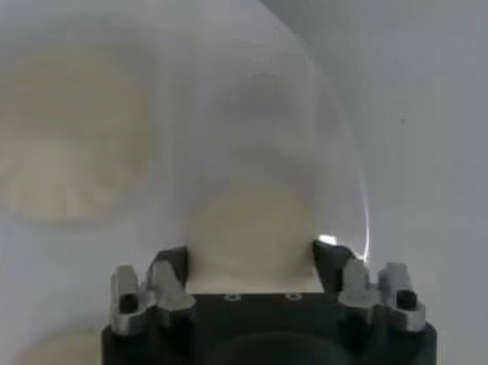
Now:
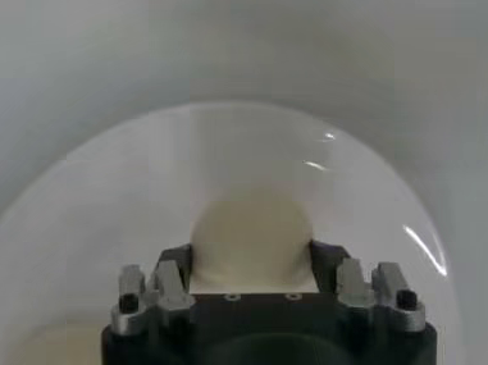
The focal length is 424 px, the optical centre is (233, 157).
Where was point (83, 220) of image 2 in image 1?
out of view
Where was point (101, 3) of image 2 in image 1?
out of view
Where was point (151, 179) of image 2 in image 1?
out of view
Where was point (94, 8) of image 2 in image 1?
out of view
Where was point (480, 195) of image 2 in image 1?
[388, 59]
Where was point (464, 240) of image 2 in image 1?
[371, 113]
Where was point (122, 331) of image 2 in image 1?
on the gripper
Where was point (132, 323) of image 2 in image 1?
on the gripper
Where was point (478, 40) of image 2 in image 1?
out of view
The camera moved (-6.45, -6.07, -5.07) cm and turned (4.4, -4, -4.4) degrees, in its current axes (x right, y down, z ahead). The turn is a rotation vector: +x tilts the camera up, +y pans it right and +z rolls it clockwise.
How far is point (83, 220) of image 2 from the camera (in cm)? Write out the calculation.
Same point in image 1: out of view, so can't triangulate
Depth ≈ 23.8 cm
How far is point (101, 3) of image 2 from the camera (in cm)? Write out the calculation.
Same point in image 1: out of view, so can't triangulate
Depth ≈ 25.2 cm
